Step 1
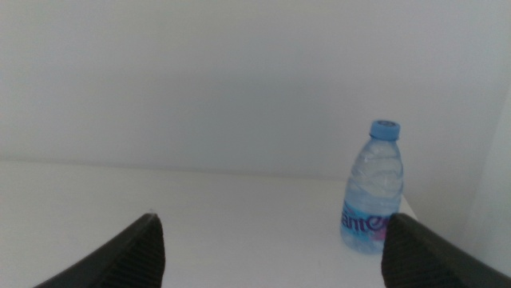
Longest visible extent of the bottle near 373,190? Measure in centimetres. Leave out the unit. 16.5
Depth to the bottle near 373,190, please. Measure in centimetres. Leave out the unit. 41.8
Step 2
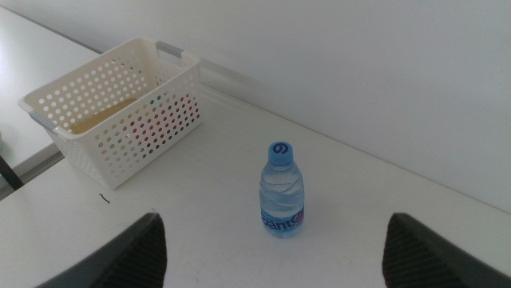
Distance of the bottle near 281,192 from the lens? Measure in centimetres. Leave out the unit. 46.7
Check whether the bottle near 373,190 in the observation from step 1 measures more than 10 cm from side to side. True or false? false
